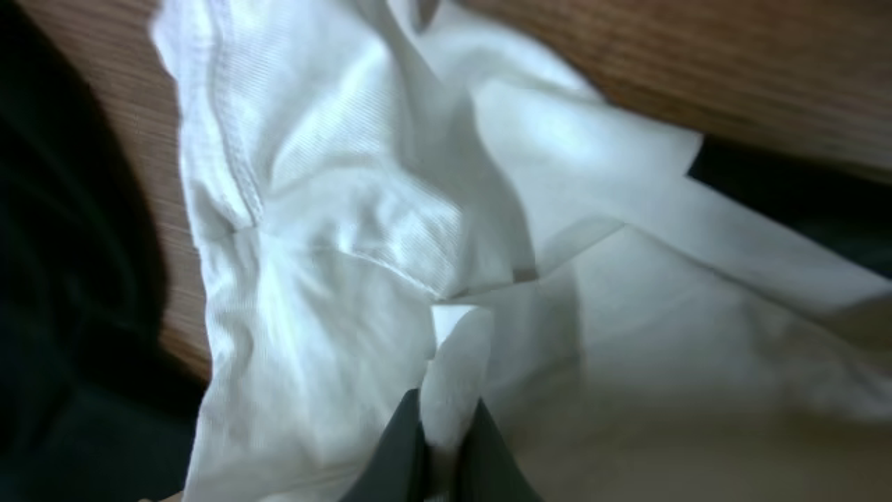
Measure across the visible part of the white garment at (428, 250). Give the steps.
Actual size ≈ 18.1 cm
Opposite edges: (200, 250), (824, 250)
Size in the image = 824 - 200 = 624 px
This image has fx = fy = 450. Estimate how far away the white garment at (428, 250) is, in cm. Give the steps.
Depth = focal length · actual size / size in the image = 450 · 18.1 / 624 = 13.1 cm
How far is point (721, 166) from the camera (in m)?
0.108
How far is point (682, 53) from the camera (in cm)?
10.4
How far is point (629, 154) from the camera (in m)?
0.110
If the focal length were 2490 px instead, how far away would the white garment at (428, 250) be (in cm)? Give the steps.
Depth = focal length · actual size / size in the image = 2490 · 18.1 / 624 = 72.2 cm
